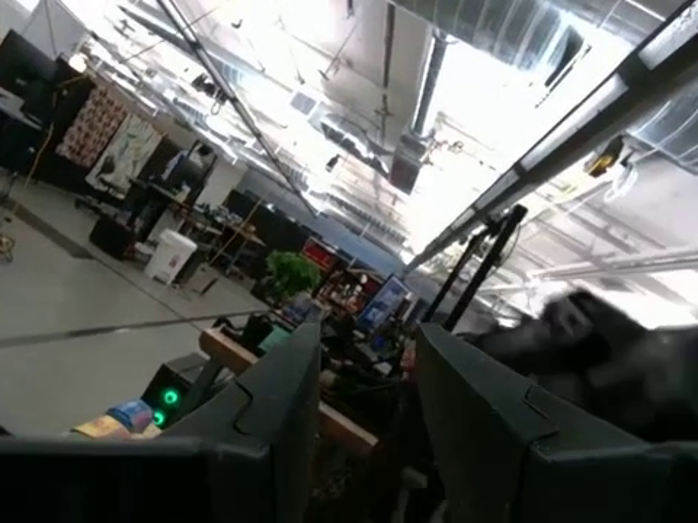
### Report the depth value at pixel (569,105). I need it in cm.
243.3

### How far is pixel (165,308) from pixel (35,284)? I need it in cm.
139.7

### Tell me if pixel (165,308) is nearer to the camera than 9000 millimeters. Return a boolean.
True

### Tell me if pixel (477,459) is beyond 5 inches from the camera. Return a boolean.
False

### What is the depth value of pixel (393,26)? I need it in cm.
335.7

